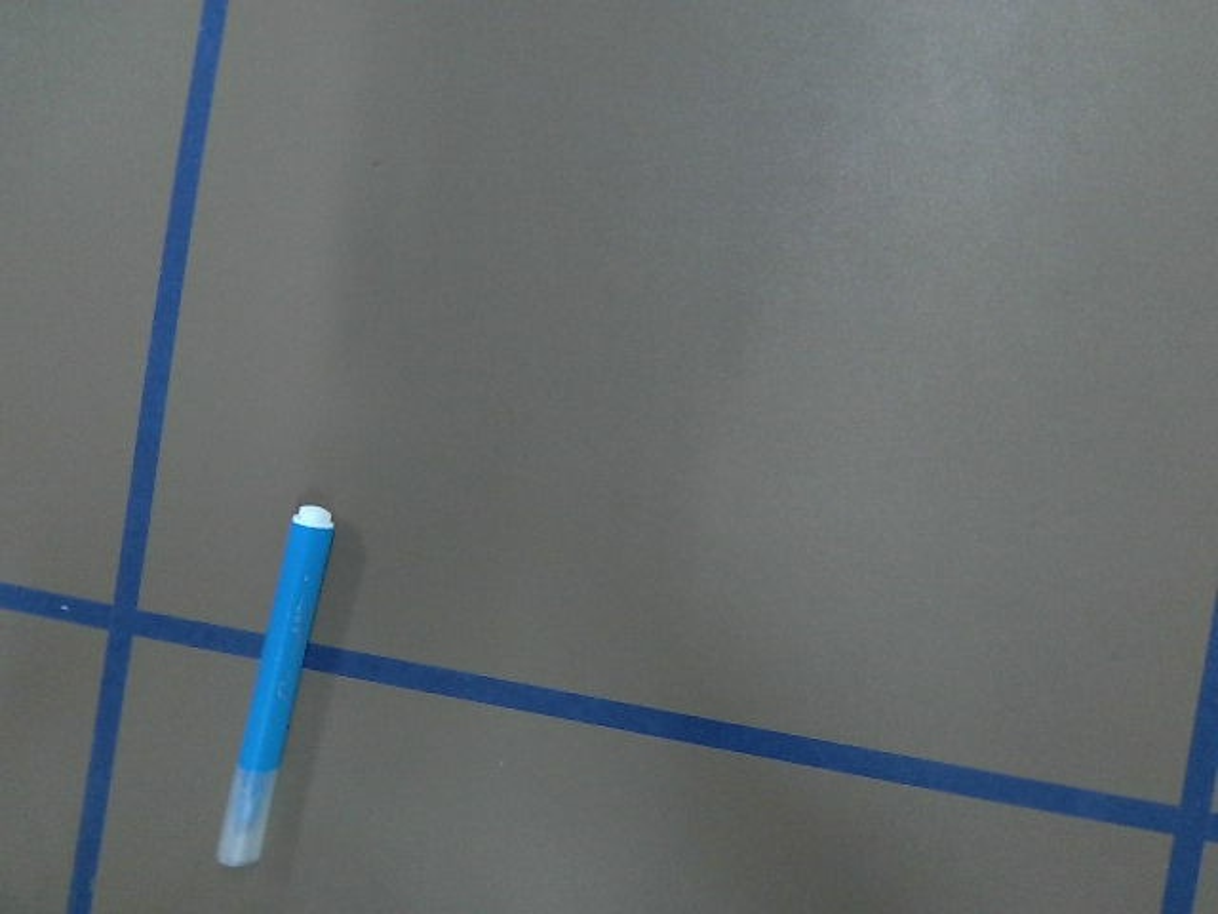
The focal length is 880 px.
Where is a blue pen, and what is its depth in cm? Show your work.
Pixel: (311, 534)
Opposite edges: (236, 865), (317, 507)
Span in pixels = √((317 - 236)² + (865 - 507)²) = 367 px
Actual span ≈ 13.8 cm
Distance = focal length × actual span / span in pixels = 880 × 13.8 / 367 = 33.1 cm
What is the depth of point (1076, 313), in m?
0.305
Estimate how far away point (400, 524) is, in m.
0.329
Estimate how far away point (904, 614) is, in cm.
31.0
